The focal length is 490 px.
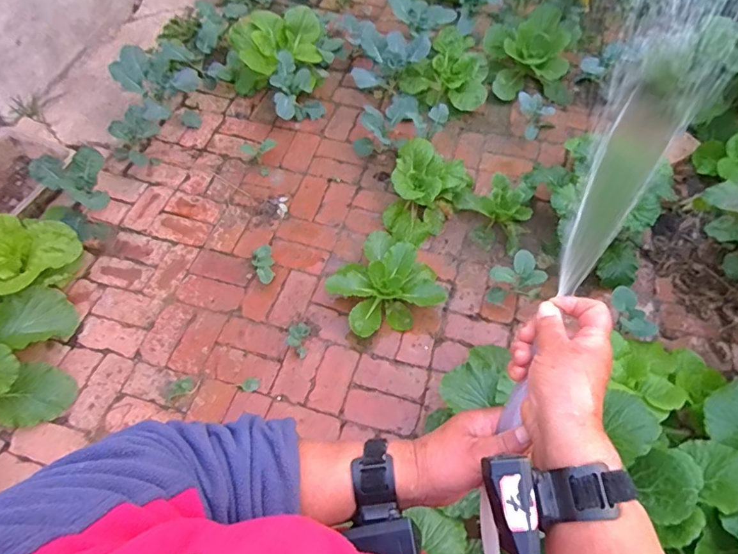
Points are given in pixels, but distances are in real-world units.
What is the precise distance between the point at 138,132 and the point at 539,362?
1.80 meters

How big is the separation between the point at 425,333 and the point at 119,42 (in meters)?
1.78

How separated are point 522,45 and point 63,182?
182.7 cm

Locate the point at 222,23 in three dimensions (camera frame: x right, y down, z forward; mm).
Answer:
(-616, -1068, 2125)

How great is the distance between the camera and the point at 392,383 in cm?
147.9

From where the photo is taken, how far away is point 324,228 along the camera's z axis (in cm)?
174.5

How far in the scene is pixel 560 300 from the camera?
1.393ft

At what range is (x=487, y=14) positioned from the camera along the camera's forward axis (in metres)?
2.37

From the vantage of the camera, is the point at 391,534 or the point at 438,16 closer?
the point at 391,534

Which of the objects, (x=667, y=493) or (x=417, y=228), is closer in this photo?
(x=667, y=493)

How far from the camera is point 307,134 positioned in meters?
1.99

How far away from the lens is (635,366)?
1314 millimetres

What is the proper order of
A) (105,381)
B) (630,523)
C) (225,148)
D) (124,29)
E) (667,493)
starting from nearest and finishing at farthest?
(630,523) < (667,493) < (105,381) < (225,148) < (124,29)

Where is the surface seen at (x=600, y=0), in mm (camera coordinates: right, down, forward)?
(1005, -1194, 2127)

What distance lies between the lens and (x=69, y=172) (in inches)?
61.63

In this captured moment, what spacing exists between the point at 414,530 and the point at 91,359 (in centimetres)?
138.4

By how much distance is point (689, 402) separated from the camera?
4.136 ft

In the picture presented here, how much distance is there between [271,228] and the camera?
175.7 cm

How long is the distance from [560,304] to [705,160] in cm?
183.1

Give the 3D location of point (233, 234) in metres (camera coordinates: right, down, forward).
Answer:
(-0.471, -0.146, 1.739)

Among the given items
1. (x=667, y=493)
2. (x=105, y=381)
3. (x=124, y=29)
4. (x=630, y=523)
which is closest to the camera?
(x=630, y=523)

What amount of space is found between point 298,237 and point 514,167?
91.6cm

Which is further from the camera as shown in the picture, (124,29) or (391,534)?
(124,29)
